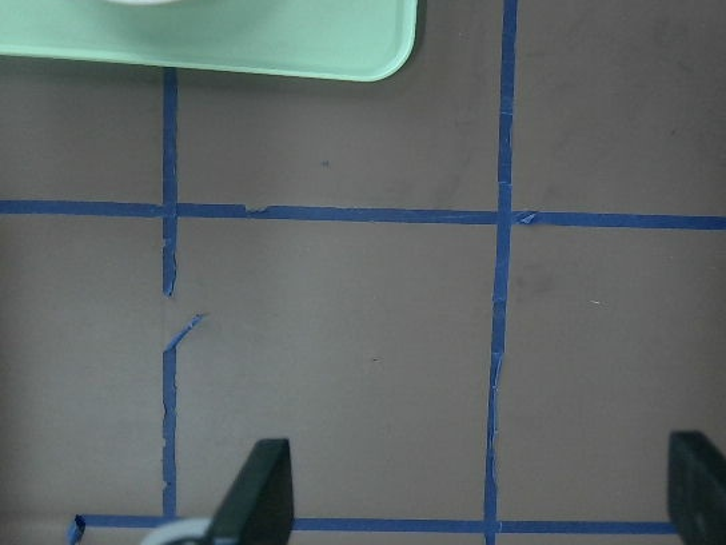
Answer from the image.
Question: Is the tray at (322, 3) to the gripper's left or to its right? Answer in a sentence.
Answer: I'm going with left.

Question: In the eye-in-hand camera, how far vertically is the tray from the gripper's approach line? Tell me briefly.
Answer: 0.186 meters up in the tool frame.

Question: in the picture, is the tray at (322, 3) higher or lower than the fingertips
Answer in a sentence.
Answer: In the picture, the tray at (322, 3) appears higher than the fingertips.

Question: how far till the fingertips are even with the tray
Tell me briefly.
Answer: Approx. 0.300 meters.

